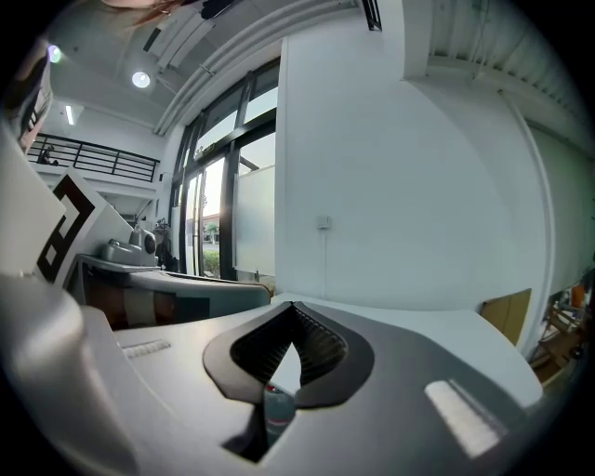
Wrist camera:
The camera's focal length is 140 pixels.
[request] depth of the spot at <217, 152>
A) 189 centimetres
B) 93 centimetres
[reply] A
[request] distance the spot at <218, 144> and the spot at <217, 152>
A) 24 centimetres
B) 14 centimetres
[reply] B
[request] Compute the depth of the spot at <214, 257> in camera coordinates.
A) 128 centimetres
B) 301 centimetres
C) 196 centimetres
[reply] C
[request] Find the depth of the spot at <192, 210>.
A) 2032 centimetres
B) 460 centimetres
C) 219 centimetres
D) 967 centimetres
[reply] C
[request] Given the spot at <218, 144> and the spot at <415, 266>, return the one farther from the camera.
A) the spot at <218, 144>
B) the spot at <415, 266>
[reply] A
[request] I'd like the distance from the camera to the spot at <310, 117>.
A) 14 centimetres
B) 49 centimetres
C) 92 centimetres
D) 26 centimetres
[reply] C
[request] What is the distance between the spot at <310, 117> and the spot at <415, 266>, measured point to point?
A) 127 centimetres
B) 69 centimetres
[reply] A
